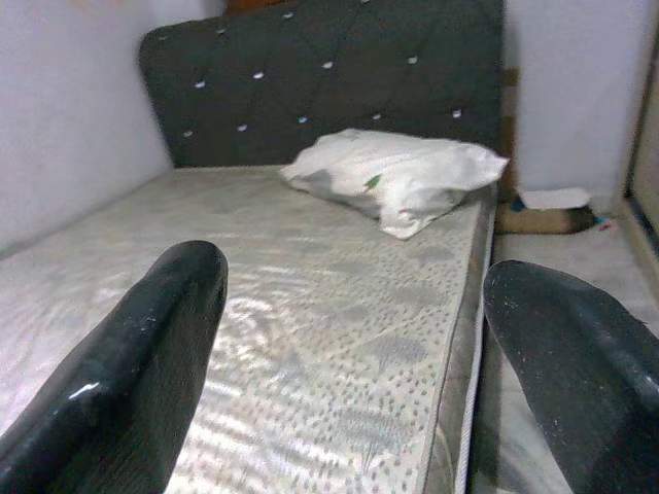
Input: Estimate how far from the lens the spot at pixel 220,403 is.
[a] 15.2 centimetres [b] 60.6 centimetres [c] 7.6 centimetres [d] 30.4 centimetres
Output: b
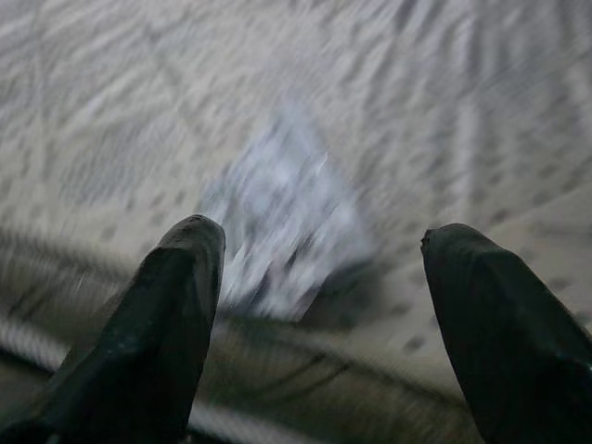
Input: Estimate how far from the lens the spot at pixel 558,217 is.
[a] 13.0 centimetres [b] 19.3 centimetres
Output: b
